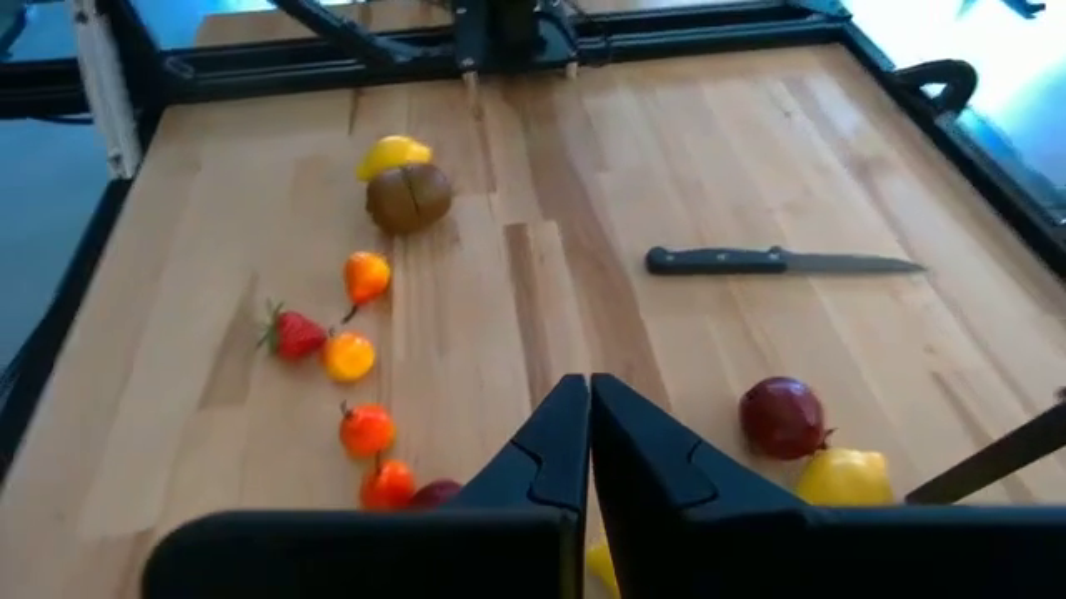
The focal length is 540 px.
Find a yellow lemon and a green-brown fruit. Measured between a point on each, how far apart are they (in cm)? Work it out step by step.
Yellow lemon: pixel (397, 150), depth ≈ 42.9 cm
Green-brown fruit: pixel (408, 192), depth ≈ 41.0 cm
Difference across the image ≈ 4.0 cm
Depth difference = 42.9 - 41.0 = 1.9 cm
Total distance = √(difference across the image² + depth difference²) = √(4.0² + 1.9²) = 4.4 cm
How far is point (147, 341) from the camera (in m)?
0.376
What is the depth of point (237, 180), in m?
0.473
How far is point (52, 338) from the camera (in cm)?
37.5
